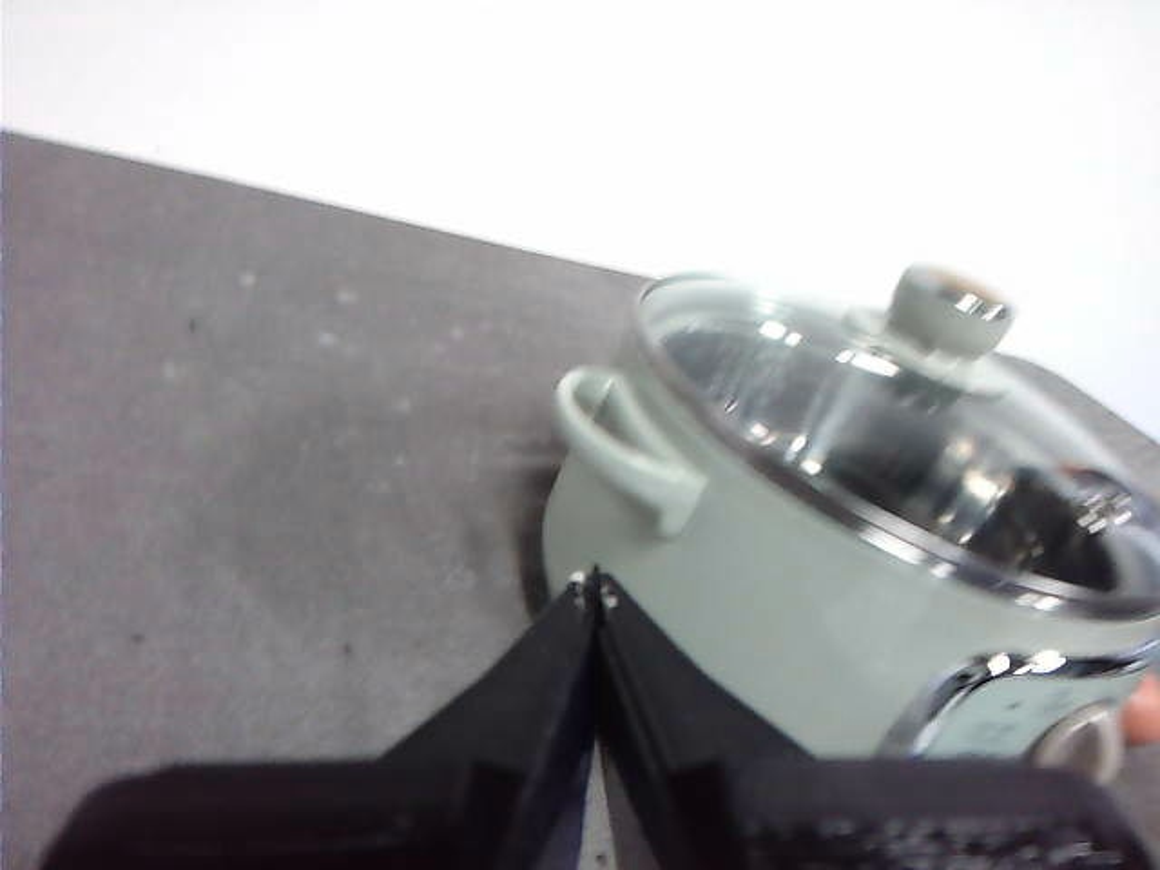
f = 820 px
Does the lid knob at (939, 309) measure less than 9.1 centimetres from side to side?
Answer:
yes
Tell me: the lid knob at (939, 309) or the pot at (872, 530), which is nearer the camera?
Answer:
the pot
